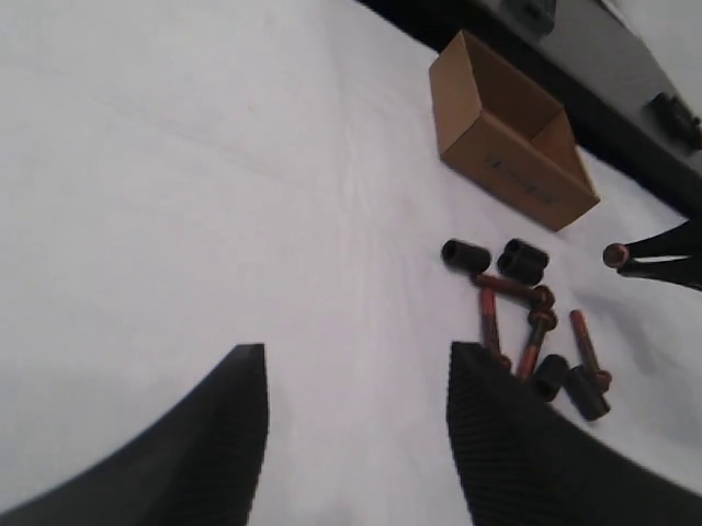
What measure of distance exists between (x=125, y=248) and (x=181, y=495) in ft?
0.639

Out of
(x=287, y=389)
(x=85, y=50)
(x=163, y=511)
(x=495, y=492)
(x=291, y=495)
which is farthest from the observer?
(x=85, y=50)

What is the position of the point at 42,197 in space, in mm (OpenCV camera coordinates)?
(-132, -18, 233)

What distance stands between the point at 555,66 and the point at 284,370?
21.98 inches

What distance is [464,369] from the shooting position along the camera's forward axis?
10.4 centimetres

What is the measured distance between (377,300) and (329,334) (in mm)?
47

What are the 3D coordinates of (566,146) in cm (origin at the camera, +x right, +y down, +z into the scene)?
(21.8, -9.5, 55.4)

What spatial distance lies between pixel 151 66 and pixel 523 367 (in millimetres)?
297

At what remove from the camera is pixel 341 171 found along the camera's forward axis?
0.370m

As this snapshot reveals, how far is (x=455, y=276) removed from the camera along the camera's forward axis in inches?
14.88

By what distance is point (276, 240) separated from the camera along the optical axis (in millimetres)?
297

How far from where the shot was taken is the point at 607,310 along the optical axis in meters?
0.486

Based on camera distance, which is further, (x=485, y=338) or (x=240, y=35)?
(x=240, y=35)

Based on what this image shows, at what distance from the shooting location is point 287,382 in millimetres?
249

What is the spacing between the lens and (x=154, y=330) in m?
0.226

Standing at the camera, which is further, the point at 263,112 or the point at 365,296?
the point at 263,112

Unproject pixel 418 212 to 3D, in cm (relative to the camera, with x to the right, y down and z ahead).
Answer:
(4.9, -2.0, 39.8)

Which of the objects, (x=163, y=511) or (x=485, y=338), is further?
(x=485, y=338)

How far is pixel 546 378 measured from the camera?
347mm

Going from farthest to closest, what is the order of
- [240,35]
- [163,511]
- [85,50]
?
1. [240,35]
2. [85,50]
3. [163,511]

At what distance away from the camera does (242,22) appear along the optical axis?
408 mm

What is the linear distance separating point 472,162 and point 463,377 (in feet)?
1.224

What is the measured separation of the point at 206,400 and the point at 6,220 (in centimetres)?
17.5
